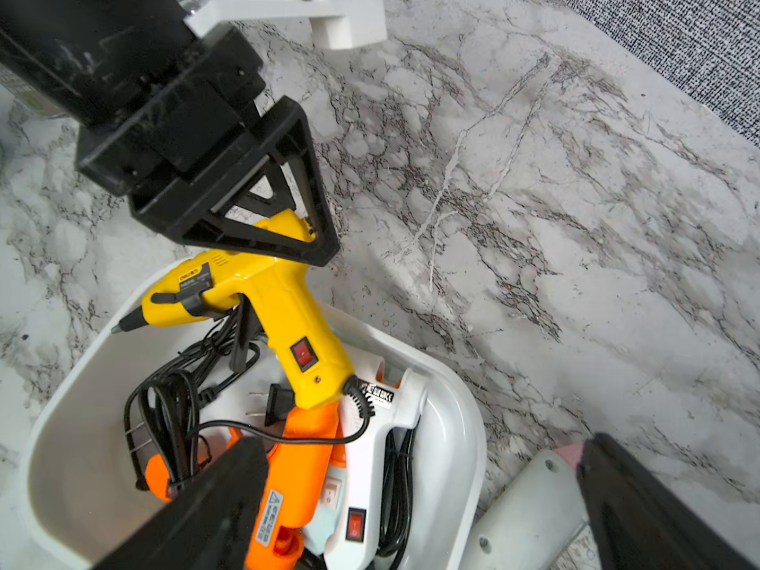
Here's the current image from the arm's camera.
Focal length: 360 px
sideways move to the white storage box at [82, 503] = 208 millimetres left
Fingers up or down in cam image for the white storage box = down
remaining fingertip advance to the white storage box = 66 millimetres
